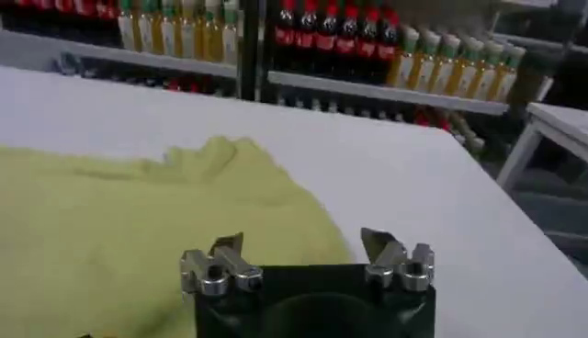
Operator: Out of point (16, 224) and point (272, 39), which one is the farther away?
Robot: point (272, 39)
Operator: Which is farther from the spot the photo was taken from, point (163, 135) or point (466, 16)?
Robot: point (466, 16)
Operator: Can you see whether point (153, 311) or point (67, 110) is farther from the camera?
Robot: point (67, 110)
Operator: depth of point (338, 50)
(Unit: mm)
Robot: 1067
